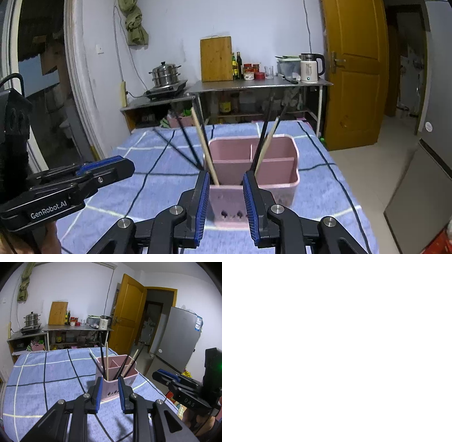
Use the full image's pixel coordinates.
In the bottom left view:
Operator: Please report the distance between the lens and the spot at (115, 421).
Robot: Roughly 22.4 cm from the viewpoint.
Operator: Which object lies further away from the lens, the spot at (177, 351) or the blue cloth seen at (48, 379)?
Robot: That's the spot at (177, 351).
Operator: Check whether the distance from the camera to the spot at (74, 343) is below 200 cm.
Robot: Yep
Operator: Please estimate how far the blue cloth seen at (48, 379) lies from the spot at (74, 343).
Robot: They're about 127.8 cm apart.
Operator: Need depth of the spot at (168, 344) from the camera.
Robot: Roughly 93.2 cm.
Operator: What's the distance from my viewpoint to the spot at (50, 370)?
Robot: It's roughly 35.8 cm from the lens.
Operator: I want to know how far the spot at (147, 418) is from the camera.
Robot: Depth: 4.6 cm.
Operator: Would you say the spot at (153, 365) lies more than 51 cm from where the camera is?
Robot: Yep
